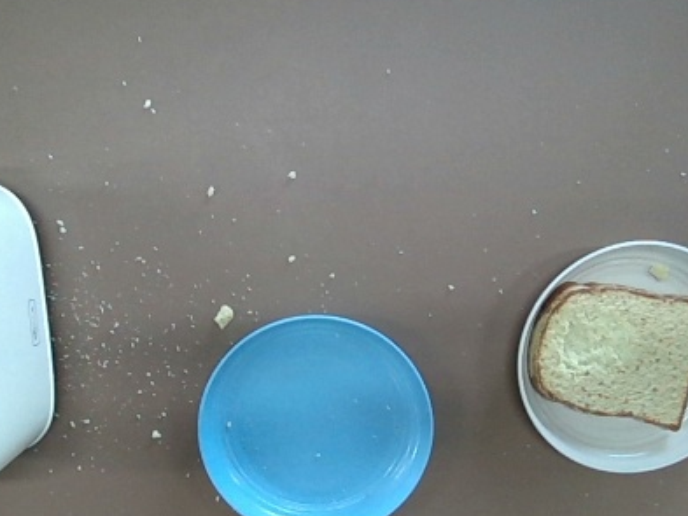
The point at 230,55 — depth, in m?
around 0.555 m
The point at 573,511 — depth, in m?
around 0.605 m
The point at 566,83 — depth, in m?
around 0.577 m
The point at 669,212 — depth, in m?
around 0.591 m
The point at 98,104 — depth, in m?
around 0.549 m
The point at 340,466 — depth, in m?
around 0.581 m
